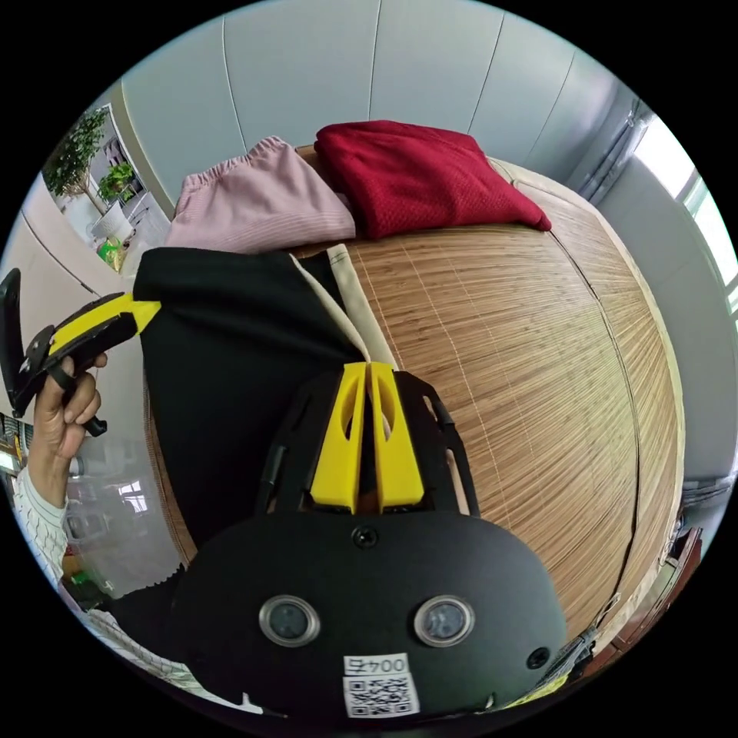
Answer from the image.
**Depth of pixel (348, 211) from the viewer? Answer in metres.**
0.232 m

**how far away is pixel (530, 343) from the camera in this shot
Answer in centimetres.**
23.1 cm

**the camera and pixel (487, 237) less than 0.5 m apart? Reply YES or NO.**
YES

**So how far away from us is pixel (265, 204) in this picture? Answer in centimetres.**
20.7 cm

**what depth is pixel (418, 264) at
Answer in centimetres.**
24.9 cm

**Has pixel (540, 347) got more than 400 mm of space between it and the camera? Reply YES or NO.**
NO

